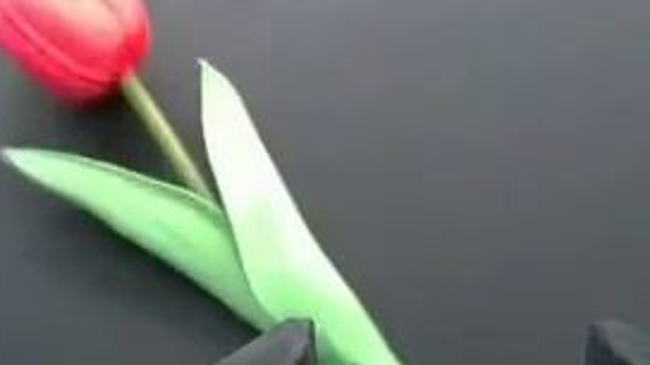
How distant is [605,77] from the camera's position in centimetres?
20.3

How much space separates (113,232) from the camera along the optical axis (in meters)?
0.185

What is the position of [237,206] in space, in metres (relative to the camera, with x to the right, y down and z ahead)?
(-0.019, 0.005, 0.172)

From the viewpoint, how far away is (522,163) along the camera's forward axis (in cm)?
19.2

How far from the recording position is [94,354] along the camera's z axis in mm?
173

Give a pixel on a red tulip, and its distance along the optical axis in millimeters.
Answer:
(51,3), 174 millimeters

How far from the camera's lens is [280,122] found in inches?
7.79

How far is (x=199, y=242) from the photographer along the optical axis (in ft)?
0.565

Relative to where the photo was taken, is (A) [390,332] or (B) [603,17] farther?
(B) [603,17]

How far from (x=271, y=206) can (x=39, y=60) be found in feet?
0.201

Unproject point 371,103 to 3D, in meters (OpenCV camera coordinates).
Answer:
(0.012, -0.020, 0.200)

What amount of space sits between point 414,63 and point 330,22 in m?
0.025

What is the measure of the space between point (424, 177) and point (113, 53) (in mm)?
78

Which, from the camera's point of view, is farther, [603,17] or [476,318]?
[603,17]

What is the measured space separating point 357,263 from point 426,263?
0.053 ft

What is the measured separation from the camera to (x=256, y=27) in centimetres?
21.0

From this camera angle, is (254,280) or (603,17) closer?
(254,280)

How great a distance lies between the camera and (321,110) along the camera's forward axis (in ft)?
0.653
